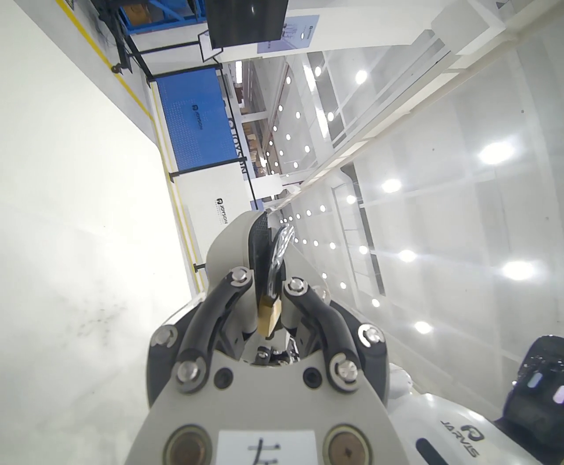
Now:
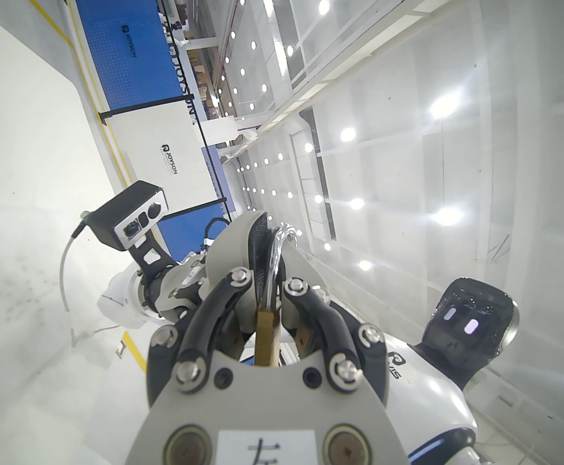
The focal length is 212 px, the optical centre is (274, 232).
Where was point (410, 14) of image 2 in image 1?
[446, 72]
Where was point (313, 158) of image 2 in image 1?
[356, 209]
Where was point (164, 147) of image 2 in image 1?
[218, 200]
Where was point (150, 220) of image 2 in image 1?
moved
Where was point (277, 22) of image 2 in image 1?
[318, 94]
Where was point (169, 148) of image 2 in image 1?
[222, 201]
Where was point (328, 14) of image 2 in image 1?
[365, 82]
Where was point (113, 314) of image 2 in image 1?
hidden
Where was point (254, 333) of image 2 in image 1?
on the gripper
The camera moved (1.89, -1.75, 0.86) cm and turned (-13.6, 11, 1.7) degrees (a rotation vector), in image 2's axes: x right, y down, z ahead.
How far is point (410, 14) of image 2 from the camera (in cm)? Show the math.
Match in image 1: (446, 72)
Lens distortion: too large to triangulate
Estimated depth ≈ 185.7 cm
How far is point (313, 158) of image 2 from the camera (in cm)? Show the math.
Match in image 1: (356, 209)
Lens distortion: small
Without the rotation = (356, 209) rotated by (13.6, -11, -1.7) degrees = (314, 156)
Shift in y = 156 - 158 = -2 px, too small to triangulate
Estimated depth ≈ 488.4 cm
